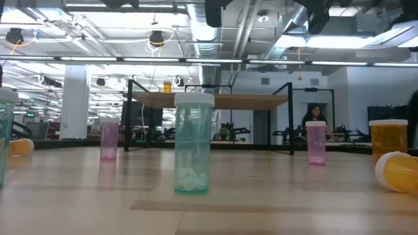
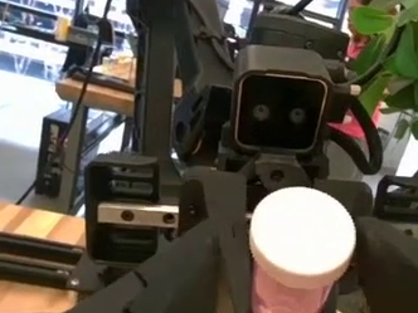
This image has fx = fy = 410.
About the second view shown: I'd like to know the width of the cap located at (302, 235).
about 1.0 inches
